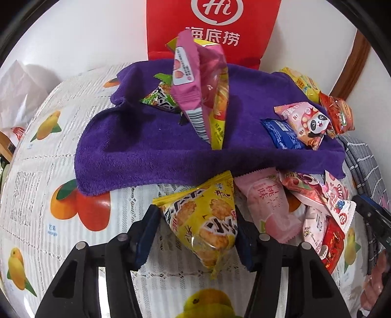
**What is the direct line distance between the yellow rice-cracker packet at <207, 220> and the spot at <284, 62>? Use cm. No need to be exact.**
Close to 50 cm.

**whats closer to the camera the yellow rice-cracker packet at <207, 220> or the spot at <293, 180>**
The yellow rice-cracker packet at <207, 220>, by the look of it.

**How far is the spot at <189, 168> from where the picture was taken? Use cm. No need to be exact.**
Somewhere near 12 cm.

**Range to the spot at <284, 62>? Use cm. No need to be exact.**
Approximately 30 cm.

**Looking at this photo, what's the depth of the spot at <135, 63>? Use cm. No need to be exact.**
19 cm from the camera.

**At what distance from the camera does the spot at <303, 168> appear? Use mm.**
About 147 mm.

